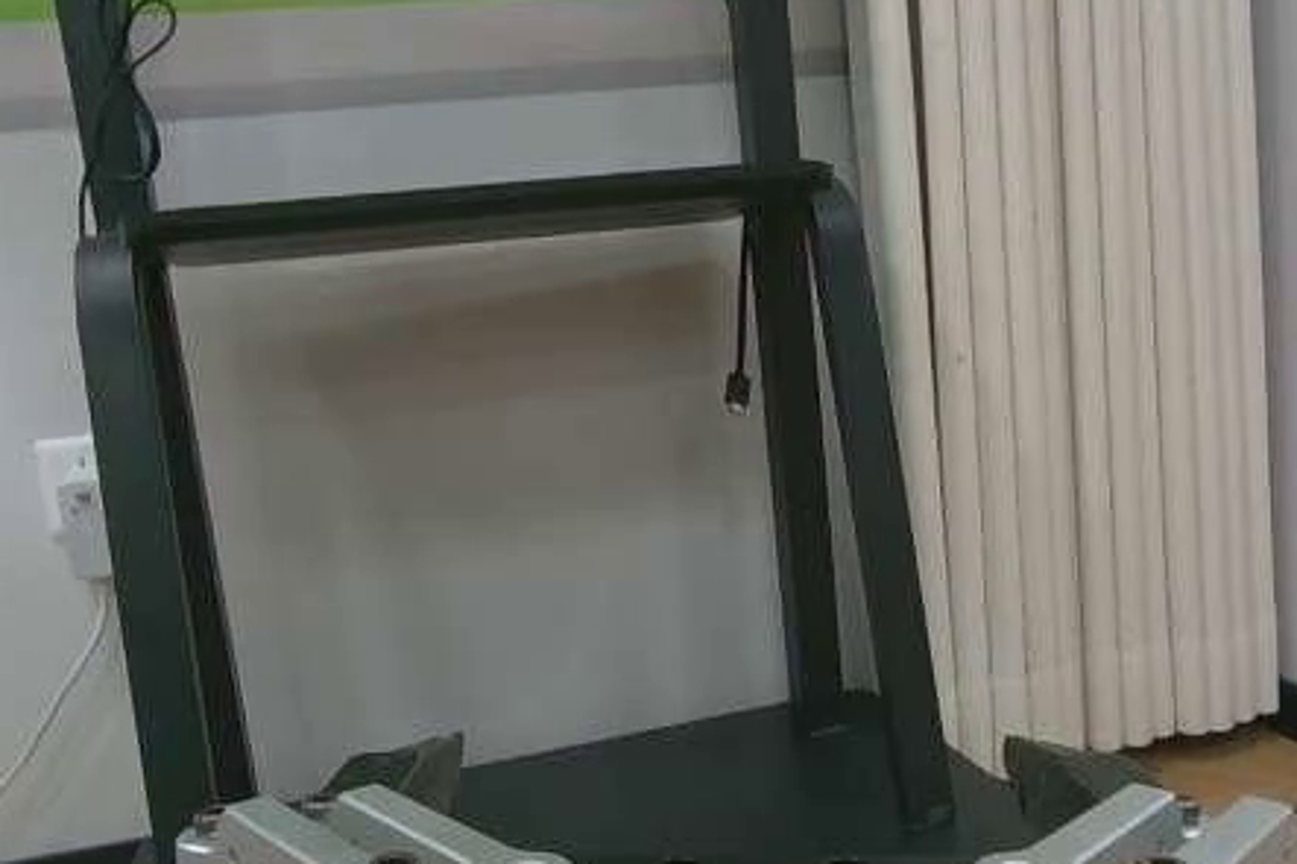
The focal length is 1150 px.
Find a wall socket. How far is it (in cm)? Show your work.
Location: (65, 458)
Endpoints: (62, 440), (84, 578)
Apparent size = √((84 - 62)² + (578 - 440)²) = 140 px
True size ≈ 12.1 cm
Distance from the camera = focal length · true size / apparent size = 1150 · 12.1 / 140 = 99.4 cm
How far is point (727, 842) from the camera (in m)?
0.892
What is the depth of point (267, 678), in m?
1.058
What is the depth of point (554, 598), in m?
1.114
